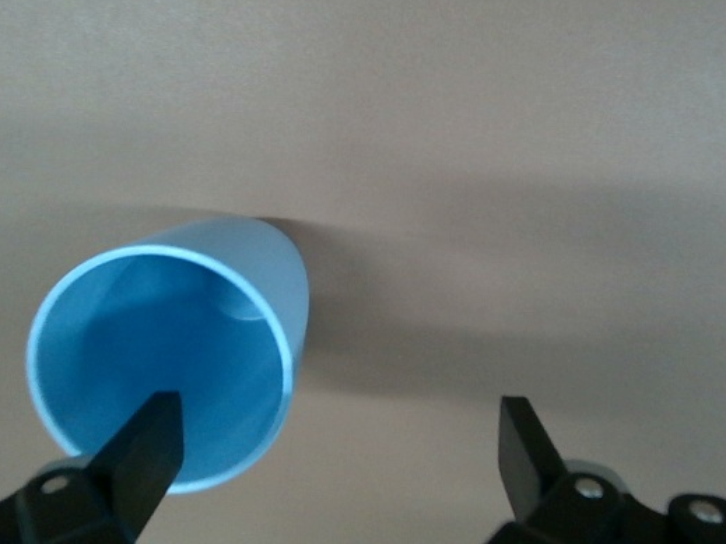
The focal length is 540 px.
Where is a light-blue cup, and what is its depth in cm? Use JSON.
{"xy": [196, 309], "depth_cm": 25.0}
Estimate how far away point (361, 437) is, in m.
0.27
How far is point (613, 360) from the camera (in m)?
0.27
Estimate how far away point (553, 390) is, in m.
0.27
